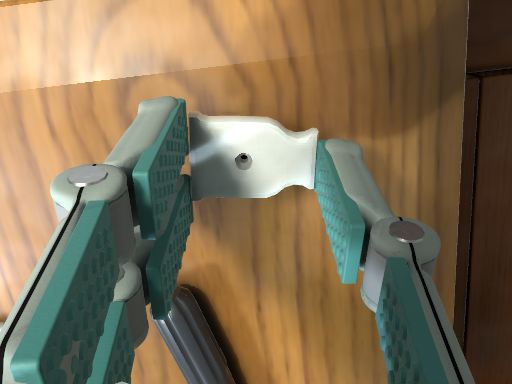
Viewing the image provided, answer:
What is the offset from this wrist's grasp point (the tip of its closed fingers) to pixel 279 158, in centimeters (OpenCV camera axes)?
(0.8, -1.1, 1.1)

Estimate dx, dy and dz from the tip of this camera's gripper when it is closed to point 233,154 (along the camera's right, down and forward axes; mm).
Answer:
(-6, -12, 11)

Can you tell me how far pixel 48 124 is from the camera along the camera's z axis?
16.5 cm

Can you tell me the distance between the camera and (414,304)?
0.082 meters

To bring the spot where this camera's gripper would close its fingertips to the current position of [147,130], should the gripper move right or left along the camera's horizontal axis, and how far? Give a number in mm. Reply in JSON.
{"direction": "left", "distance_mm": 26}

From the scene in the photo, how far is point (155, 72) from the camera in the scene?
6.23 inches

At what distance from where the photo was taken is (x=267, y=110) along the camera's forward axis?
0.163m

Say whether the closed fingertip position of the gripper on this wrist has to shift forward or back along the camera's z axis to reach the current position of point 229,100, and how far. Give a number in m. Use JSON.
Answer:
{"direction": "forward", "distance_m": 0.029}

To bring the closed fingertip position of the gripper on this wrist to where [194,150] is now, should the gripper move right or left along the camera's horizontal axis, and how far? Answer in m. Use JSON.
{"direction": "left", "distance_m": 0.018}

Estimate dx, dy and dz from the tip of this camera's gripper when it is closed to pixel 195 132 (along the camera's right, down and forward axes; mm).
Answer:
(-18, -18, 8)

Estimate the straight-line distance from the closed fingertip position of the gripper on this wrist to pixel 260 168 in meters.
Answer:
0.015

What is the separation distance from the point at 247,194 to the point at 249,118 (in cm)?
2.5

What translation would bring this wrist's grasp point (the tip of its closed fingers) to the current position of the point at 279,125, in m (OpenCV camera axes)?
(0.008, -0.021, 0.010)

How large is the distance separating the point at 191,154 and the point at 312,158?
0.126ft

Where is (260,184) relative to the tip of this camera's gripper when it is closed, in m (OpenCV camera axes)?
(0.002, -0.002, 0.015)

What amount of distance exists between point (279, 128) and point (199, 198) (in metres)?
0.035

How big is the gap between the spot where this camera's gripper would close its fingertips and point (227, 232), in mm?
52

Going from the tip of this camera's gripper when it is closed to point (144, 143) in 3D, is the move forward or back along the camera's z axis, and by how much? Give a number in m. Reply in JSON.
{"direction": "back", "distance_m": 0.026}

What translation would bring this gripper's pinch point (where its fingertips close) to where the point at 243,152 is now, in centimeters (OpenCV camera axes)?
(-0.3, -1.2, 1.1)

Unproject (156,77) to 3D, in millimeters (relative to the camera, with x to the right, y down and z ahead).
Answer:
(-35, -40, 159)
